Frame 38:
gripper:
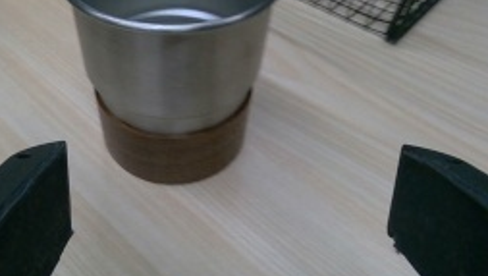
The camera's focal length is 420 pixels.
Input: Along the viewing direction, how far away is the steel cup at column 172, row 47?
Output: Roughly 4.9 inches.
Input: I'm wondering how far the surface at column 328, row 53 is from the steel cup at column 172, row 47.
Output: That's roughly 6.0 inches.
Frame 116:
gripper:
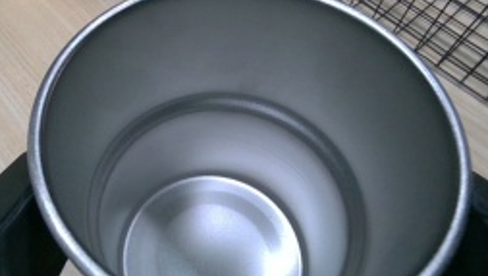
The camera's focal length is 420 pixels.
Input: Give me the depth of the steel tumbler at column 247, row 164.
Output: Roughly 5.3 inches.
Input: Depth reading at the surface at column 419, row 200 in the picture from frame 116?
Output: The camera is 3.3 inches from the surface at column 419, row 200 in the picture from frame 116.
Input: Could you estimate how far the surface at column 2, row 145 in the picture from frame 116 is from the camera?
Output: 6.1 inches, roughly.
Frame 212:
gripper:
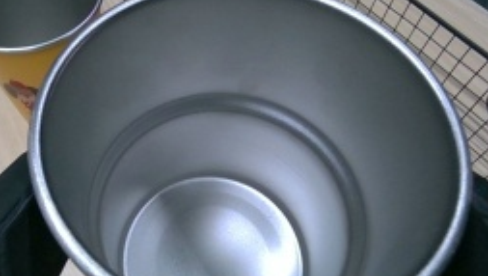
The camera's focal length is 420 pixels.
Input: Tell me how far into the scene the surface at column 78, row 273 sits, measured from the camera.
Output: Around 9.8 inches.
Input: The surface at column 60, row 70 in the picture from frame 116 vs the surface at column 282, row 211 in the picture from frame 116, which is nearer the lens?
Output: It's the surface at column 60, row 70 in the picture from frame 116.
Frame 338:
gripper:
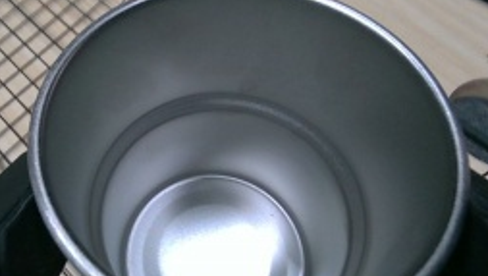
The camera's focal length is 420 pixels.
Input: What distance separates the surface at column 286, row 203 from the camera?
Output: The camera is 5.2 inches from the surface at column 286, row 203.
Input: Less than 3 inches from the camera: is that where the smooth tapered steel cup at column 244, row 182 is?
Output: No
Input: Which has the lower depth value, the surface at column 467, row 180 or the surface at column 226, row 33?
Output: The surface at column 467, row 180, by the look of it.
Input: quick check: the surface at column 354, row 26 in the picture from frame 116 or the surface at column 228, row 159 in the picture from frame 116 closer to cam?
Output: That's the surface at column 354, row 26 in the picture from frame 116.
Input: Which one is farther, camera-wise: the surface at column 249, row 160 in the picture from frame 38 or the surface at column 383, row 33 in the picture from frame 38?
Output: The surface at column 383, row 33 in the picture from frame 38 is further away.
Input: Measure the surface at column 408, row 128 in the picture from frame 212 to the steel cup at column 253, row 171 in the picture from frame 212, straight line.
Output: About 2.2 inches, straight-line.
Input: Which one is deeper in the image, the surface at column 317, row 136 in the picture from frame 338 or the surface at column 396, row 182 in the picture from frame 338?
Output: The farther one is the surface at column 317, row 136 in the picture from frame 338.
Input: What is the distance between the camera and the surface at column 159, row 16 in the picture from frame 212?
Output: About 3.5 inches.
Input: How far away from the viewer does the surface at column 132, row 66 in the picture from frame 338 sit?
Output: Roughly 3.6 inches from the viewpoint.
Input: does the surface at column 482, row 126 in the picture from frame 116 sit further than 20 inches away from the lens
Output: No
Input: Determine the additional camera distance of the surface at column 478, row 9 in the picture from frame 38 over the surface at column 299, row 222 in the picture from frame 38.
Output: About 5.2 inches.
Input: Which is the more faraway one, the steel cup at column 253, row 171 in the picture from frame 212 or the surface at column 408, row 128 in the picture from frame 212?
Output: The steel cup at column 253, row 171 in the picture from frame 212, it's more distant.
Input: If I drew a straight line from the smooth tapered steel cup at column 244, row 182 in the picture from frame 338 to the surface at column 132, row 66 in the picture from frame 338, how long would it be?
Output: They're about 2.4 inches apart.
